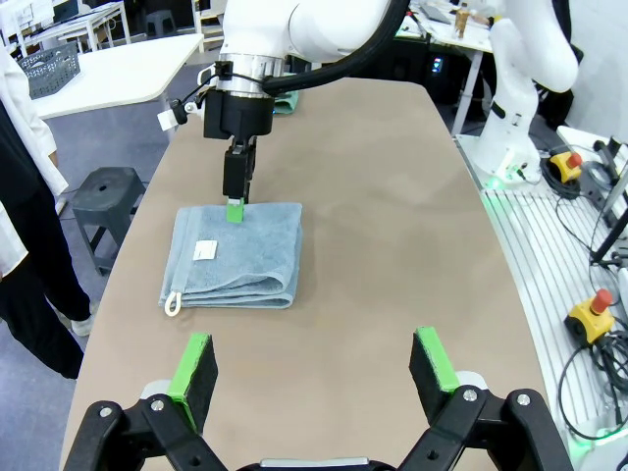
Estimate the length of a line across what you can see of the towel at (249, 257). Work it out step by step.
Real span ~ 19.0 cm
Edge pixels: (166, 261), (300, 256)
Span in pixels = sqrt((300 - 166)**2 + (261 - 256)**2) = 134 px
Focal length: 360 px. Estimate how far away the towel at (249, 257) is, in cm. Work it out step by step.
Distance = focal length * real span / span in pixels = 360 * 19.0 / 134 = 51.0 cm
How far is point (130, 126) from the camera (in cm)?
238.2
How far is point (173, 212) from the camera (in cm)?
55.2
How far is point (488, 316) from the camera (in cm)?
43.9
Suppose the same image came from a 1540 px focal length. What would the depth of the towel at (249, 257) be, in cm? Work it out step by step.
Distance = focal length * real span / span in pixels = 1540 * 19.0 / 134 = 218.4 cm
